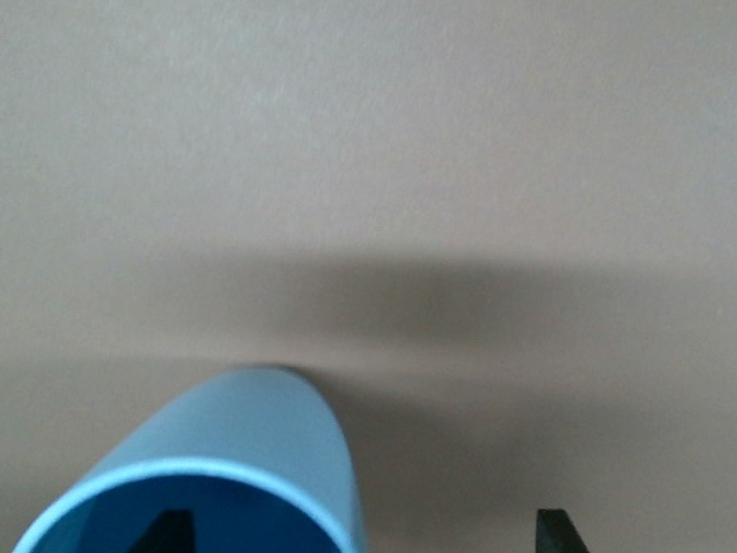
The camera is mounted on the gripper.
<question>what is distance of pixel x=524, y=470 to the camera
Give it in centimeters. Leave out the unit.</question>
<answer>23.3</answer>
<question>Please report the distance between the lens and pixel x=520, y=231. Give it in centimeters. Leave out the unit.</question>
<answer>21.8</answer>
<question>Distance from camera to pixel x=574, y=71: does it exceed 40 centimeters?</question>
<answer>No.</answer>
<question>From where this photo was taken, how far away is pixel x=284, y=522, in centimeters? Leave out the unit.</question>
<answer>20.7</answer>
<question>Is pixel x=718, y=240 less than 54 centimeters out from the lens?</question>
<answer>Yes.</answer>
